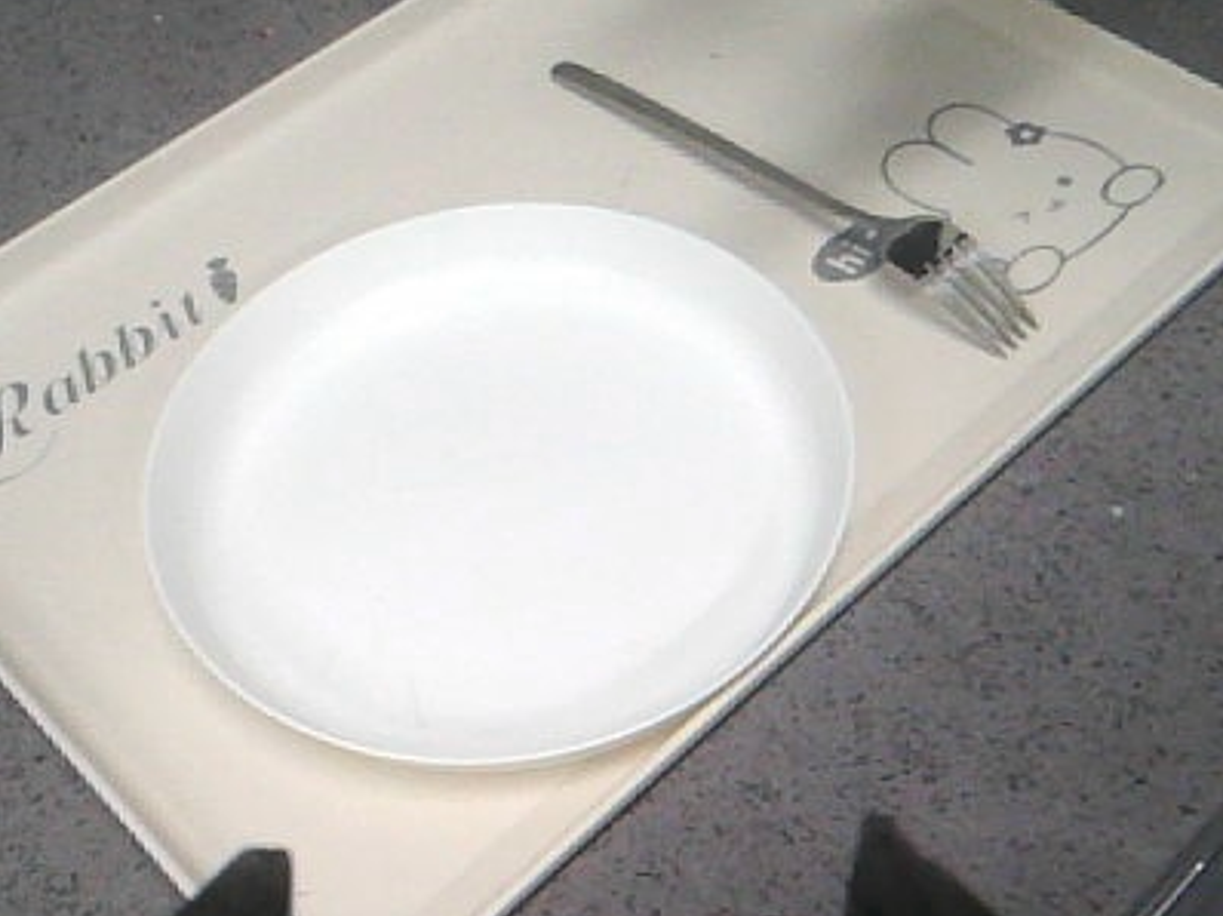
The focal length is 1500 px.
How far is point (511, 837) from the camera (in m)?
0.349
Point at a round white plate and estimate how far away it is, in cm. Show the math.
Location: (502, 477)
Endpoints: (149, 485), (849, 485)
Size in pixels = 849 - 149 = 700 px
Physical size ≈ 18.1 cm
Distance = focal length × physical size / size in pixels = 1500 × 18.1 / 700 = 38.8 cm
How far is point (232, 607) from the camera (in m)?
0.385
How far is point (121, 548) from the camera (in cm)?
40.4
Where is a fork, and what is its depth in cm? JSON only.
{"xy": [926, 247], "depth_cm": 43.3}
